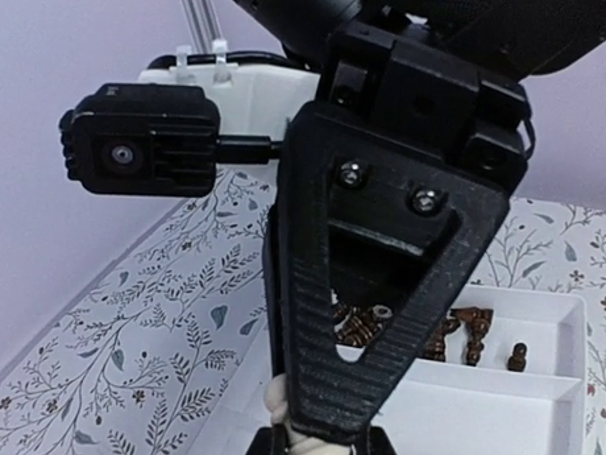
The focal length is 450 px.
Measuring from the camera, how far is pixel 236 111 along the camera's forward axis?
147mm

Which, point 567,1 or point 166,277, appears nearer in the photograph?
point 567,1

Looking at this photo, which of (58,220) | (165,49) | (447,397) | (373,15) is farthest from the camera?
(165,49)

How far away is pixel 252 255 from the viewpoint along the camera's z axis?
0.52 m

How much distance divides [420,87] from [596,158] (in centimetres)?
47.1

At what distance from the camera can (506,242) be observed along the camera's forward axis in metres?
0.44

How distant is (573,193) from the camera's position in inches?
19.66

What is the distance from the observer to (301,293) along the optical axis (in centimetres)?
9.9

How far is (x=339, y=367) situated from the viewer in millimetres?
92

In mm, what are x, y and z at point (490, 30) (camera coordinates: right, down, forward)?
(69, -72, 145)

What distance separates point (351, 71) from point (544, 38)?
8.1 cm

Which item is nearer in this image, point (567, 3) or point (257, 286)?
point (567, 3)

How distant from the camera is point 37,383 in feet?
1.38

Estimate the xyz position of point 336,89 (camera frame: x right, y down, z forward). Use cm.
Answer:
(1.0, -4.1, 12.9)

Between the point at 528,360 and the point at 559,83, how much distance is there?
0.31m

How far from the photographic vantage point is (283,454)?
8.4 cm

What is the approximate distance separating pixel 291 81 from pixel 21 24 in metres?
0.47

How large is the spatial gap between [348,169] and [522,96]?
0.06 m

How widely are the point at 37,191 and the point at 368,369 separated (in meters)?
0.53

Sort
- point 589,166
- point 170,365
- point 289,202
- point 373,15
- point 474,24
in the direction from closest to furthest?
point 289,202 < point 474,24 < point 373,15 < point 170,365 < point 589,166

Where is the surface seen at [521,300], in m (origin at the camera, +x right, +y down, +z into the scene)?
(0.184, 0.062, 0.347)

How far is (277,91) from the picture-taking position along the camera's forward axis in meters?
0.14

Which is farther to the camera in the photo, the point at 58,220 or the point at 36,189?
the point at 58,220
